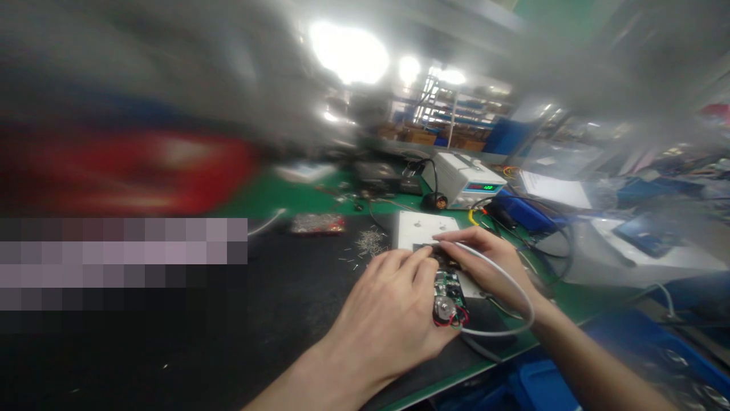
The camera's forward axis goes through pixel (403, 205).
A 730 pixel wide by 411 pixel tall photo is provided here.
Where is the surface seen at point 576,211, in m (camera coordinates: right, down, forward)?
(0.526, 0.025, 0.543)

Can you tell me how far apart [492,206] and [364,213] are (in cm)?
40.2

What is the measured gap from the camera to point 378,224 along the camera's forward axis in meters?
0.421

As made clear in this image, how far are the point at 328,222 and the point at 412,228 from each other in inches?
7.08

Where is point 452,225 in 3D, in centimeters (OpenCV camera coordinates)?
(9.7, 5.3, 35.5)

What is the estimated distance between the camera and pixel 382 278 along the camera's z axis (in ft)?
0.613

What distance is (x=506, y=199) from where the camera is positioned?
1.907 feet

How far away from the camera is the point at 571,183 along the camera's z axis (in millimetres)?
636

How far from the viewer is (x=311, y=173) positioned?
522 millimetres

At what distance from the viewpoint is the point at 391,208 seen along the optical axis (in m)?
0.482

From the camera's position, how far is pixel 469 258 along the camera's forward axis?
0.228 m

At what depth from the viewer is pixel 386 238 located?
0.387 m

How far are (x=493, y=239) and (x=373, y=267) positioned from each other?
0.512 ft

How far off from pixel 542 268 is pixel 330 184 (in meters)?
0.602

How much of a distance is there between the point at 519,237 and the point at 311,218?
0.521m

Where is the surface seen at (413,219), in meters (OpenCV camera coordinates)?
(0.020, 0.036, 0.349)

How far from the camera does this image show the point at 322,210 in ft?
1.361
